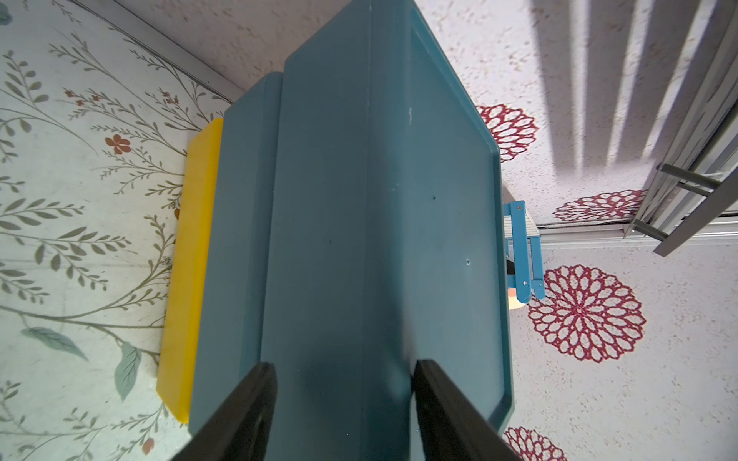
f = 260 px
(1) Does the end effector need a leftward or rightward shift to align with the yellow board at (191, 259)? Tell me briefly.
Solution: Looks like left.
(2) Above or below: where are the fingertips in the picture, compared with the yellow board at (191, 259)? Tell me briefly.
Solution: The fingertips appear below the yellow board at (191, 259) in the picture.
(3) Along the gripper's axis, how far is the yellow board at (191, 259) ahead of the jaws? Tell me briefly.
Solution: About 9.3 cm, forward only.
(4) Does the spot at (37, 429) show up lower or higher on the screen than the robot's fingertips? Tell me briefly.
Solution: In the picture, the spot at (37, 429) appears lower than the robot's fingertips.
